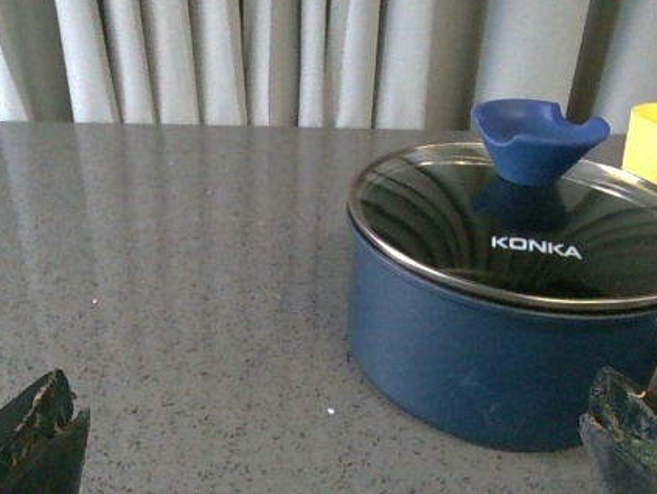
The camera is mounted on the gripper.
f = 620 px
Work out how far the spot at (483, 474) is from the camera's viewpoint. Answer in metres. 0.285 m
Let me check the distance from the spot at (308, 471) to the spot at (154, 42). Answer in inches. 20.1 in
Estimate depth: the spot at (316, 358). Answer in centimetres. 34.5 cm
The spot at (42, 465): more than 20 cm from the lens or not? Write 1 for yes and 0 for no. 0
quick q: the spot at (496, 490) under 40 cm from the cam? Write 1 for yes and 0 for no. 1
